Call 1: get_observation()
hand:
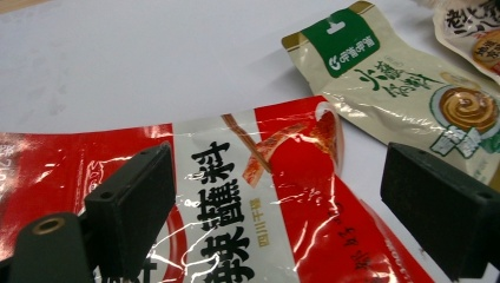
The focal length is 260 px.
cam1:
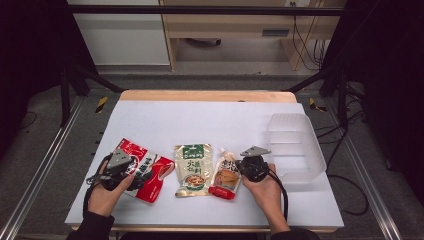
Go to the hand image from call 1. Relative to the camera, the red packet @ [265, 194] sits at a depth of 0.14 metres.
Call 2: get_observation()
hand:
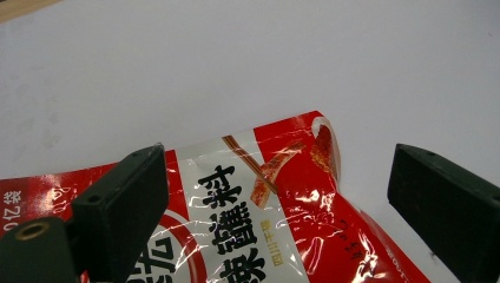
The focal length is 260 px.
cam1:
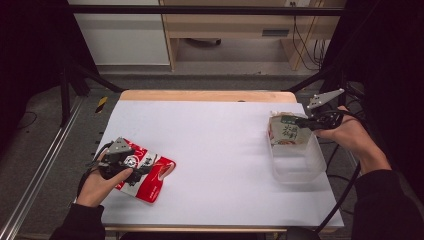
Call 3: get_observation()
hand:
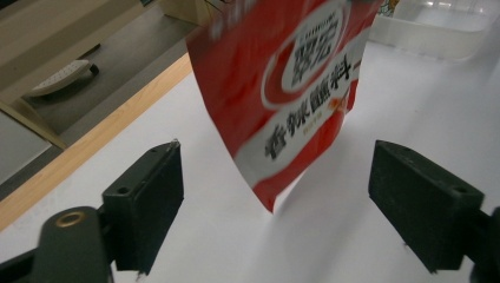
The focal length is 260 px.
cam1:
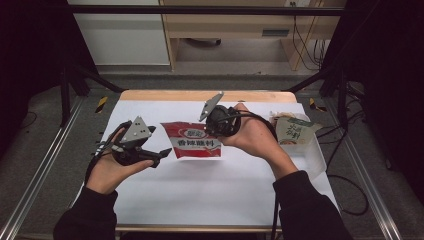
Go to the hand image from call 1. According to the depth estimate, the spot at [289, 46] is 0.20 metres from the camera.
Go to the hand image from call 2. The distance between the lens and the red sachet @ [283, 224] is 0.15 metres.
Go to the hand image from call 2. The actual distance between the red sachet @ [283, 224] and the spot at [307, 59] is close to 0.16 metres.
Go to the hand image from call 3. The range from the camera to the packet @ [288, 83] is 0.16 metres.
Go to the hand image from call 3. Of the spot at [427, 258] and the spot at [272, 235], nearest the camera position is the spot at [427, 258].
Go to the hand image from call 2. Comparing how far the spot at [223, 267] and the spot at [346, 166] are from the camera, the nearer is the spot at [223, 267].
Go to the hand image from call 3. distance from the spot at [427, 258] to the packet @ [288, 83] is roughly 0.11 metres
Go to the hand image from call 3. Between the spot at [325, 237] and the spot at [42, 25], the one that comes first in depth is the spot at [325, 237].
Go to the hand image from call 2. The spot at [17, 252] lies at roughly 0.05 metres from the camera.
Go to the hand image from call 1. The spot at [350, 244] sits 0.12 metres from the camera.
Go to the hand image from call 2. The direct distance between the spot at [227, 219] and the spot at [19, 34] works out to 0.29 metres.
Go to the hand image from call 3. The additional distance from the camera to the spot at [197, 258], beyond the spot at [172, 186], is 0.19 metres.
